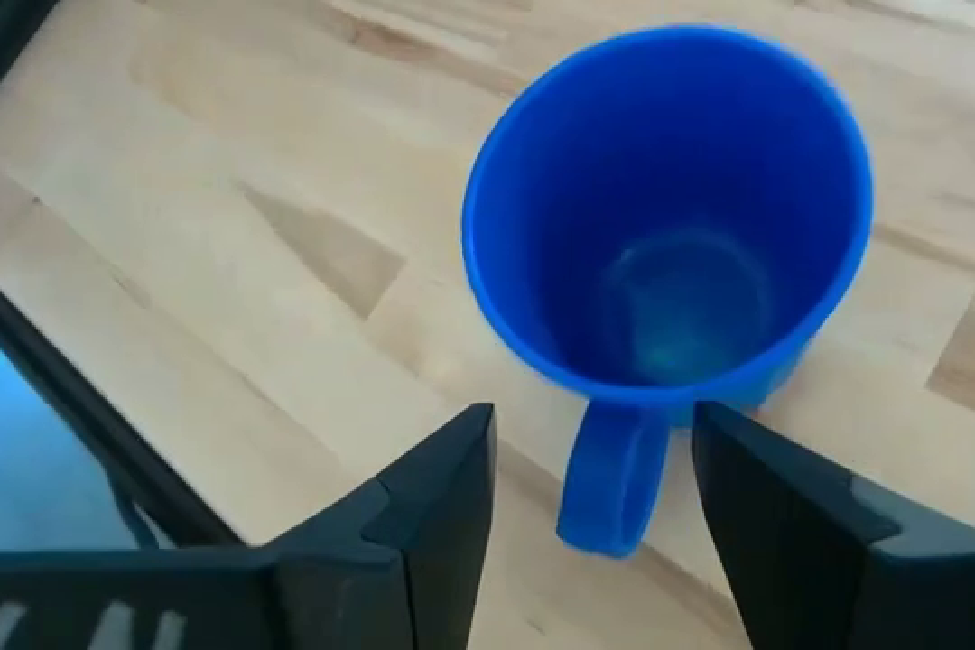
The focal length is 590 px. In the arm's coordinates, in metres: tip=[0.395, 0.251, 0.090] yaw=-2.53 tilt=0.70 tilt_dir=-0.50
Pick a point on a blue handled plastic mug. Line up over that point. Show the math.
Blue handled plastic mug: pixel (668, 204)
Spot straight below the gripper: (620, 432)
Offset right in the picture ≈ 0.008 m
Offset up in the picture ≈ 0.072 m
Picture right, in the arm's axes = (cos(yaw), sin(yaw)) = (cos(-2.53), sin(-2.53)) = (-0.819, -0.574)
Picture up, in the arm's axes = (-sin(yaw), cos(yaw)) = (0.574, -0.819)
Move = offset right × picture right + offset up × picture up = 0.008 × (-0.819, -0.574) + 0.072 × (0.574, -0.819) = (0.035, -0.064) m
Target = tip + move = (0.395, 0.251) + (0.035, -0.064) = (0.430, 0.187) m
Length of the move = √(0.035² + (-0.064)²) = 0.073 m
Lined up already (within 0.02 m)? 0.073 ≥ 0.02, so no
